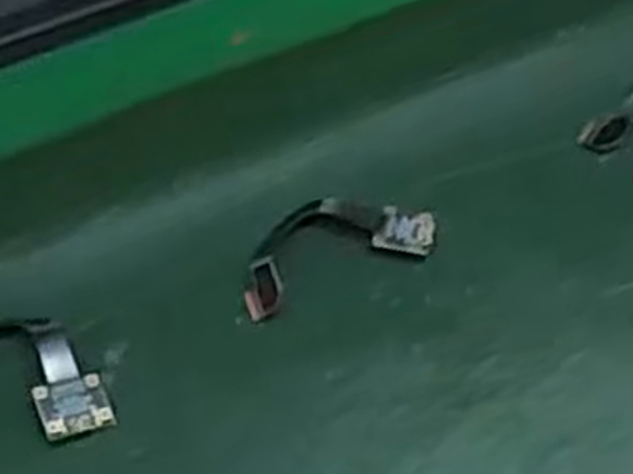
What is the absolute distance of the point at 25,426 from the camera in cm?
37.9

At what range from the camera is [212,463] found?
370mm

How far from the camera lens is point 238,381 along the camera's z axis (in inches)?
15.26

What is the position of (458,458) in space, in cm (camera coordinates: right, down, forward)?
(4.4, 6.8, 37.1)

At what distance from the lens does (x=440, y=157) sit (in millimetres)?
444

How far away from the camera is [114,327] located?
0.401 m

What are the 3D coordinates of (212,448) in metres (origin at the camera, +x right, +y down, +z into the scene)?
(-0.032, 0.066, 0.373)

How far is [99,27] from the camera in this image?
0.482 meters

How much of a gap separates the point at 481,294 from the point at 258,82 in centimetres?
12.5

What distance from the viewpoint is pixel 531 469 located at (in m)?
0.368

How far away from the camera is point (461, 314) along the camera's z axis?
40.2 cm

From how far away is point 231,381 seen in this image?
0.388 meters

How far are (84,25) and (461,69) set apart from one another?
5.77 inches

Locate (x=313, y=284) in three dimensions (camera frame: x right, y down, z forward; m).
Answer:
(-0.001, 0.016, 0.404)

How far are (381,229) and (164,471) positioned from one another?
0.364 feet
